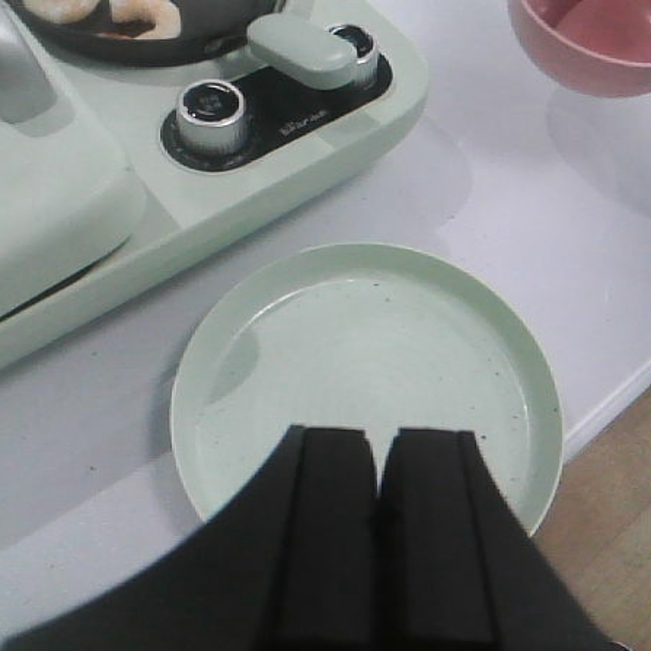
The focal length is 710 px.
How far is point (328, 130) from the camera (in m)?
0.373
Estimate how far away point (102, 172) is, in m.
0.286
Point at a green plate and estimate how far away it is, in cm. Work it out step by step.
Pixel: (366, 383)
Edge pixels: (175, 377), (556, 394)
Size in pixels = sqrt((556 - 175)^2 + (394 - 377)^2) = 381 px
Actual size ≈ 18.5 cm
Distance from the camera = focal length * actual size / size in pixels = 710 * 18.5 / 381 = 34.5 cm
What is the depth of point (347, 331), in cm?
37.6
